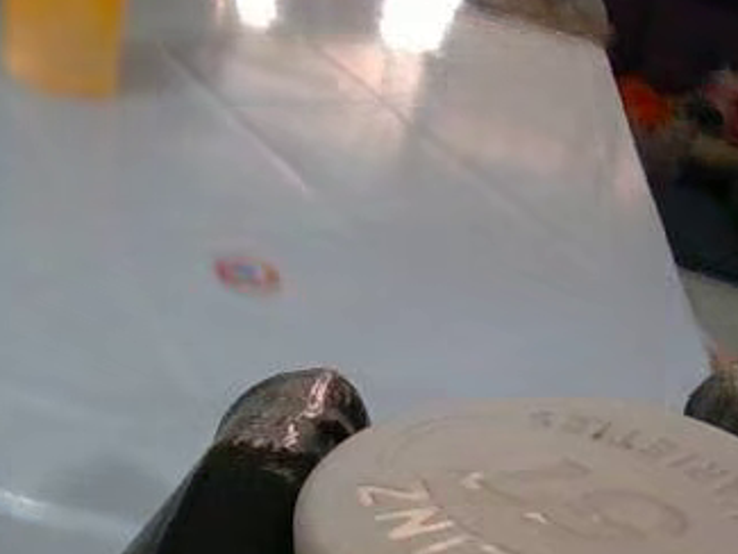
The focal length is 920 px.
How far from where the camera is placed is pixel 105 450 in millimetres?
224

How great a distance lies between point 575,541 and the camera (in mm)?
58

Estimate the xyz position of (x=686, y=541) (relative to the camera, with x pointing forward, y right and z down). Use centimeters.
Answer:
(5.8, 2.1, 1.7)

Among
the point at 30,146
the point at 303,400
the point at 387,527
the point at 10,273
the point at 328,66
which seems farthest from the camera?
the point at 328,66

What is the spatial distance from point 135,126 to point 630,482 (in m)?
0.386

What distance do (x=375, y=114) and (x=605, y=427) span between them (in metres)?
0.464

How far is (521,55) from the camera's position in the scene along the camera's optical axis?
0.748m

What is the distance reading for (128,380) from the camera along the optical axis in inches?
9.83

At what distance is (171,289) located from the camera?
300 mm

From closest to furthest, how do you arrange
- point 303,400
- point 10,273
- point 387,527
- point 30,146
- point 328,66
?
1. point 387,527
2. point 303,400
3. point 10,273
4. point 30,146
5. point 328,66

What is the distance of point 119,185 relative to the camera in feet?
1.195

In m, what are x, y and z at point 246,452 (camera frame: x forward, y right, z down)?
(0.072, -0.009, 0.014)

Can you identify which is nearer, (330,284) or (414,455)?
(414,455)

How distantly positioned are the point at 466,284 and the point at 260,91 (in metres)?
0.213

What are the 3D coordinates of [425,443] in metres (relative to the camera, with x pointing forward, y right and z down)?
(0.071, 0.004, 0.013)

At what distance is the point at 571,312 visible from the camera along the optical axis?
352 millimetres

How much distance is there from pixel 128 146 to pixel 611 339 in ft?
0.706

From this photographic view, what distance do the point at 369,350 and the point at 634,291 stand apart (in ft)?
0.491

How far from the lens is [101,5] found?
418mm

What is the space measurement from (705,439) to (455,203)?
36.2 centimetres

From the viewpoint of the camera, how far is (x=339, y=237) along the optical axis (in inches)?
14.41

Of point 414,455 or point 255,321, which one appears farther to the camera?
point 255,321

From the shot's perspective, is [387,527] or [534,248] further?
[534,248]
